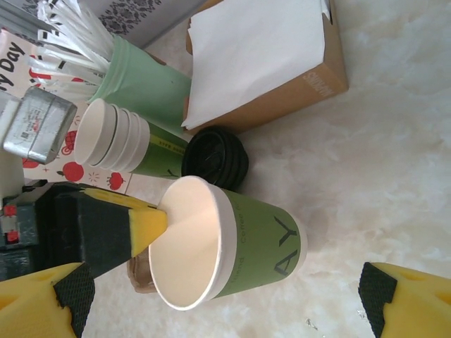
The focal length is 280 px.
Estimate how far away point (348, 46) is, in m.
0.30
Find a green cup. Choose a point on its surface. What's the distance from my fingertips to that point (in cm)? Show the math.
Where the fingertips would meet: at (227, 276), depth ≈ 9.3 cm
Green cup: at (227, 243), depth ≈ 16.0 cm
Ahead = object depth - fingertip depth = 16.0 - 9.3 = 6.7 cm
Right of the fingertips ≈ 0.1 cm
Down from the fingertips ≈ 0.6 cm
Straight-line distance = sqrt(ahead^2 + right^2 + down^2) = sqrt(6.7^2 + 0.1^2 + 0.6^2) = 6.7 cm
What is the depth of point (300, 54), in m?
0.29
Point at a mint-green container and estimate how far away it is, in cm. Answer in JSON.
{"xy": [143, 86], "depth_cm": 39.3}
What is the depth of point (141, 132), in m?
0.36
